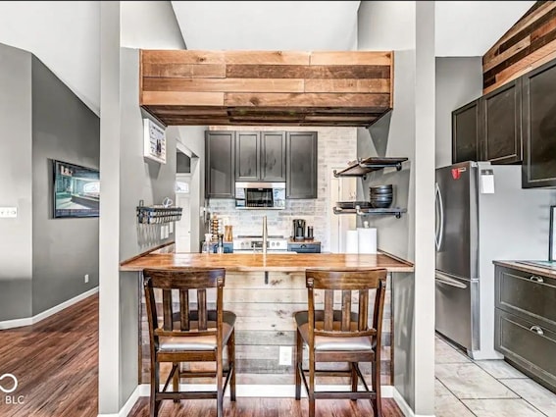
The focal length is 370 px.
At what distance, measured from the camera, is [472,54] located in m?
4.00

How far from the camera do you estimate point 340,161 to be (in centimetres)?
576

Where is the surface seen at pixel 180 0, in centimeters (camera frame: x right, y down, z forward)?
(-49, -106, 187)

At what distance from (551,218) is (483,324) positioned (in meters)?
1.06

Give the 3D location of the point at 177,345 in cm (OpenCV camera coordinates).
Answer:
(-55, 75, 202)

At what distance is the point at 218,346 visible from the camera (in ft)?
6.61

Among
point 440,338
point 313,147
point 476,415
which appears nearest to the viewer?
point 476,415

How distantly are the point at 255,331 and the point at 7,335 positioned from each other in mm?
2834

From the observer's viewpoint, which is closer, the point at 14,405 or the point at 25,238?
the point at 14,405

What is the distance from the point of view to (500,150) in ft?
11.1

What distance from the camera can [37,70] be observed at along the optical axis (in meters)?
4.08

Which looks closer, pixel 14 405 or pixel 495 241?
pixel 14 405

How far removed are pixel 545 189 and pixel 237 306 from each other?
275cm

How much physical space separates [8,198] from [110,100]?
2.64m

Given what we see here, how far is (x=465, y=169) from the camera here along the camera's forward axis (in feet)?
10.8

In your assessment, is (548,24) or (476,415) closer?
(476,415)

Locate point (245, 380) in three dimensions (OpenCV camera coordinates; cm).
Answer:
(-22, 118, 255)

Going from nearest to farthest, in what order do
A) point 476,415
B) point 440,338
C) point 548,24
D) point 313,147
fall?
point 476,415, point 548,24, point 440,338, point 313,147

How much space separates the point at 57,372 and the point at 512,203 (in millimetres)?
3974

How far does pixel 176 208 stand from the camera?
3.28m

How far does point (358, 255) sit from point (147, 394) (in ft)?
5.78

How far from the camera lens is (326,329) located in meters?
2.02

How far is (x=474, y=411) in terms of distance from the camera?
2407 mm
